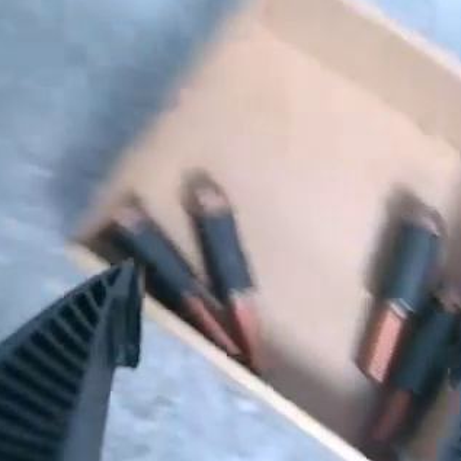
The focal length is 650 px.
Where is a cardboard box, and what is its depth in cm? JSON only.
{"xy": [320, 111], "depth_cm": 30.9}
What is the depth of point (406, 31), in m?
0.27
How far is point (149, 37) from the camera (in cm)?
31.4
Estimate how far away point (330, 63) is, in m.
0.31
